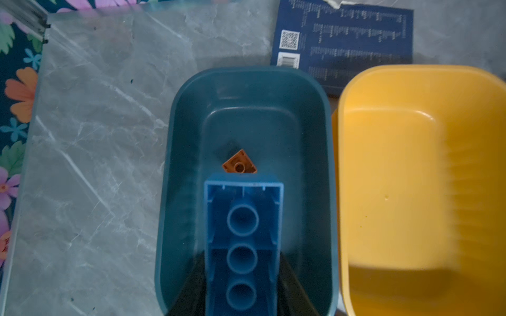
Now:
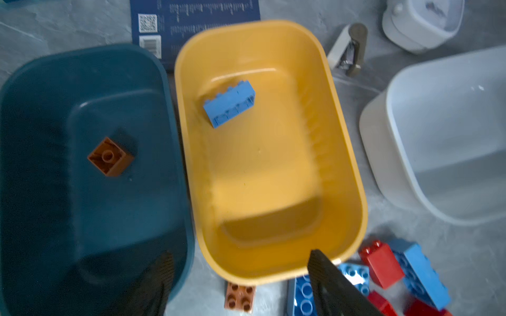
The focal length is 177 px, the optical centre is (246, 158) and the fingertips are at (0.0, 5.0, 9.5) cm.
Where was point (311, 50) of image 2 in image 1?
[499, 107]
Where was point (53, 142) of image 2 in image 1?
[192, 142]
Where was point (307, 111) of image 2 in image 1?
[459, 169]
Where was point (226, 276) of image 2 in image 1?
out of view
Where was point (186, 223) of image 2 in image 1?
[334, 257]
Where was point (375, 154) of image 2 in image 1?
out of view
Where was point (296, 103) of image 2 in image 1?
[440, 155]
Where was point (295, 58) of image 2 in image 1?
[465, 110]
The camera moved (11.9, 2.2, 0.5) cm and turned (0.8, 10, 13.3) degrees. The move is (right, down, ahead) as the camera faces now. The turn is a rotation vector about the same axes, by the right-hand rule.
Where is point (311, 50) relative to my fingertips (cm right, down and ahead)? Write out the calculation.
Match in image 1: (499, 107)
Lens distortion: small
Without the rotation = (499, 107) rotated by (-0.8, -10, -13.3) degrees = (409, 76)
Shift in x = 409 − 311 = 98 px
Pixels from centre = 409 − 246 = 163 px
Depth = (focal length × move right − pixels from centre × move ahead) ÷ shift = (177 × 11.9 − 163 × 0.5) ÷ 98 = (2106.3 − 81.5) ÷ 98 = 2024.8 ÷ 98 = 20.7 cm
Right of the camera ≈ 7.6 cm
Down from the camera ≈ -11.9 cm
Offset = (right, down, depth) − fingertips = (7.6, -11.9, 20.7) − (0.0, 5.0, 9.5) = (7.6, -16.9, 11.2) cm
Between the fingers? no
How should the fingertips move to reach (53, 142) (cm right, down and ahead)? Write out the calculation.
Match in image 1: (192, 142)
Lens distortion: small
Without the rotation = (192, 142) rotated by (-0.8, -10, -13.3) degrees = (154, 161)
Shift in x = 154 − 53 = 101 px
Pixels from centre = 154 − 246 = -92 px
Depth = (focal length × move right − pixels from centre × move ahead) ÷ shift = (177 × 11.9 − (-92) × 0.5) ÷ 101 = (2106.3 − (-46)) ÷ 101 = 2152.3 ÷ 101 = 21.3 cm
Right of the camera ≈ -23.4 cm
Down from the camera ≈ -1.8 cm
Offset = (right, down, depth) − fingertips = (-23.4, -1.8, 21.3) − (0.0, 5.0, 9.5) = (-23.4, -6.8, 11.8) cm
Between the fingers? no
